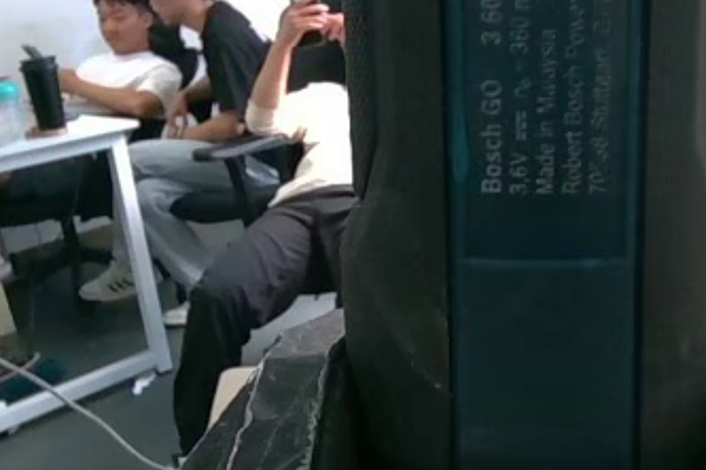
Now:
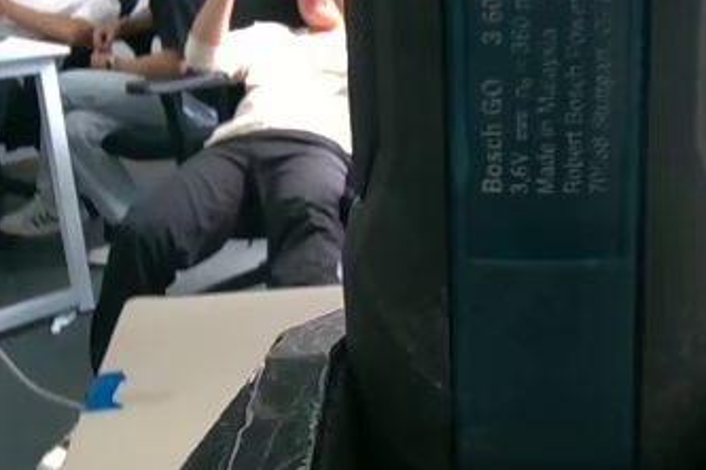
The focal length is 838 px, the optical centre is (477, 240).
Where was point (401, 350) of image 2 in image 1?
on the gripper
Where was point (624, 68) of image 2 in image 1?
on the gripper
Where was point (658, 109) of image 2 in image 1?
on the gripper
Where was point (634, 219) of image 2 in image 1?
on the gripper
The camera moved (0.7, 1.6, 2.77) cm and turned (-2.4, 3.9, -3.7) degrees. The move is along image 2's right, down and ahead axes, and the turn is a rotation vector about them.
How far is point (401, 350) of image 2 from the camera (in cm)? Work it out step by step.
Match in image 1: it moves with the camera, so can't triangulate
Depth by eye ≈ 7.1 cm
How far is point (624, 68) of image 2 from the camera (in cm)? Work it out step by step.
Match in image 1: it moves with the camera, so can't triangulate
Depth by eye ≈ 6.2 cm
